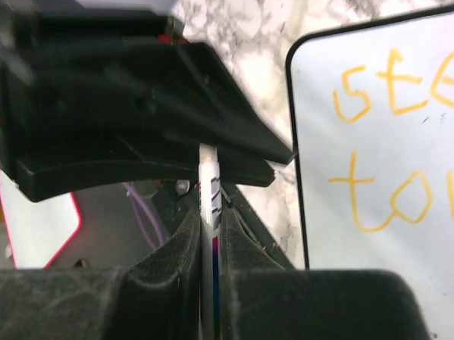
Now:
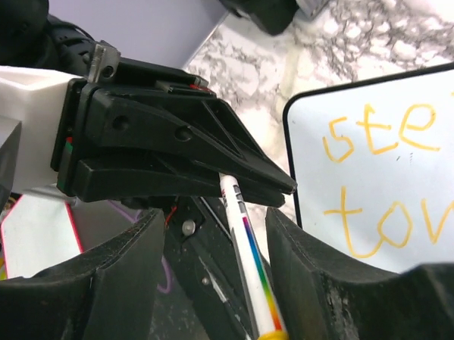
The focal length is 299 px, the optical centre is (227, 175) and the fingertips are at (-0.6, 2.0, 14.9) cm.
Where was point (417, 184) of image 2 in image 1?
[446, 152]
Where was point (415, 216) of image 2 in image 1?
[437, 190]
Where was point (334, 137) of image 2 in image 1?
[347, 91]
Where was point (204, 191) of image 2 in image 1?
[179, 175]
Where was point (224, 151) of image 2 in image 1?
[202, 120]
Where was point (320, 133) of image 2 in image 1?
[330, 86]
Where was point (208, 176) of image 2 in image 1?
[184, 159]
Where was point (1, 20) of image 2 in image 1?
out of view
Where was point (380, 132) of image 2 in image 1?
[406, 86]
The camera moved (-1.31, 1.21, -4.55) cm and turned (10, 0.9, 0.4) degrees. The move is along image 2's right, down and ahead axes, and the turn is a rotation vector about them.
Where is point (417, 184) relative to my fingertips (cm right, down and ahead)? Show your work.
In image 1: (446, 152)
Lens distortion: small
Without the rotation = (446, 152) rotated by (-10, -0.9, -0.4) degrees = (439, 203)
Disparity in x = 439 − 417 = 22 px
Pixels from centre = 439 − 227 = 212 px
Depth = (focal length × move right − pixels from centre × move ahead) / disparity = (299 × (-1.31) − 212 × (-4.55)) / 22 = (-391.69 − (-964.6)) / 22 = 572.91 / 22 = 26.0 cm
Right of the camera ≈ 16.8 cm
Down from the camera ≈ 0.8 cm
Offset = (right, down, depth) − fingertips = (16.8, 0.8, 26.0) − (-0.6, 2.0, 14.9) = (17.4, -1.2, 11.1) cm
Between the fingers? no
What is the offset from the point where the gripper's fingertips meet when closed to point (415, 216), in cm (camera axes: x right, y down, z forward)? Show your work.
In image 1: (437, 190)
Lens distortion: small
Without the rotation = (437, 190) rotated by (-10, -0.9, -0.4) degrees = (435, 241)
Disparity in y = 241 − 216 = 25 px
Pixels from centre = 241 − 175 = 66 px
Depth = (focal length × move down − pixels from centre × move ahead) / disparity = (299 × 1.21 − 66 × (-4.55)) / 25 = (361.79 − (-300.3)) / 25 = 662.09 / 25 = 26.5 cm
Right of the camera ≈ 17.0 cm
Down from the camera ≈ 3.8 cm
Offset = (right, down, depth) − fingertips = (17.0, 3.8, 26.5) − (-0.6, 2.0, 14.9) = (17.6, 1.8, 11.6) cm
Between the fingers? no
